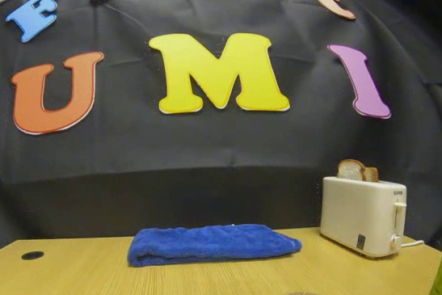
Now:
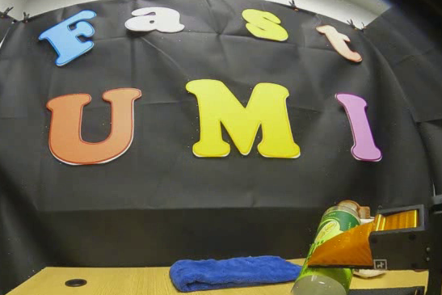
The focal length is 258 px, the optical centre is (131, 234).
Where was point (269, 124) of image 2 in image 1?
[249, 75]
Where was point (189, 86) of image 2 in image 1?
[153, 42]
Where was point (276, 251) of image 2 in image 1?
[265, 219]
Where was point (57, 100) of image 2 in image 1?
[21, 74]
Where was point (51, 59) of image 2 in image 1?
[17, 37]
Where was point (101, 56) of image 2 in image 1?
[64, 27]
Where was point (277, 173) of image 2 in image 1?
[262, 128]
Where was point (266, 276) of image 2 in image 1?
[237, 250]
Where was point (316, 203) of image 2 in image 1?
[313, 162]
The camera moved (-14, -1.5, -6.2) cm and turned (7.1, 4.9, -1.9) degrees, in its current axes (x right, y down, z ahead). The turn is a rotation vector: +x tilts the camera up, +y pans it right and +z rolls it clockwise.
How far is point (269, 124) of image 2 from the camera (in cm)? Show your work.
In image 1: (249, 75)
Lens distortion: too large to triangulate
Depth by eye ≈ 61.8 cm
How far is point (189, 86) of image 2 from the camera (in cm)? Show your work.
In image 1: (153, 42)
Lens distortion: too large to triangulate
Depth by eye ≈ 63.8 cm
